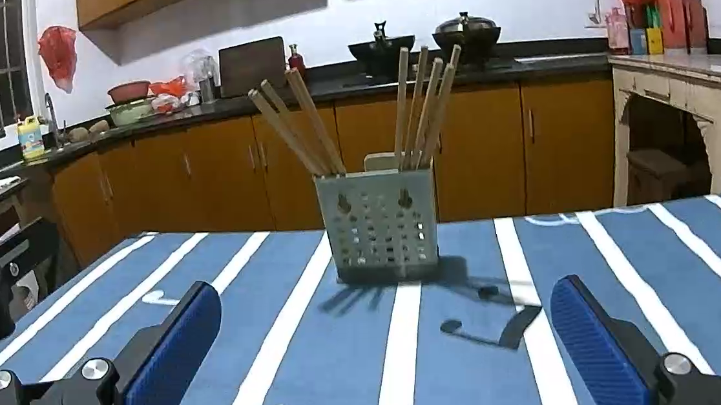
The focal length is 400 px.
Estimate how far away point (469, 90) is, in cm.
152.0
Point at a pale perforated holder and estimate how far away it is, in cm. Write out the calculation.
Pixel: (378, 216)
Edge pixels: (326, 231), (436, 220)
Size in pixels = sqrt((436 - 326)**2 + (231 - 220)**2) = 111 px
Real size ~ 12.7 cm
Depth = focal length * real size / size in pixels = 400 * 12.7 / 111 = 45.8 cm
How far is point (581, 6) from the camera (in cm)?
184.1
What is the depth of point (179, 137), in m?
1.739
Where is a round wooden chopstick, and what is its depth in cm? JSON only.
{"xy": [260, 102], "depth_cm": 38.0}
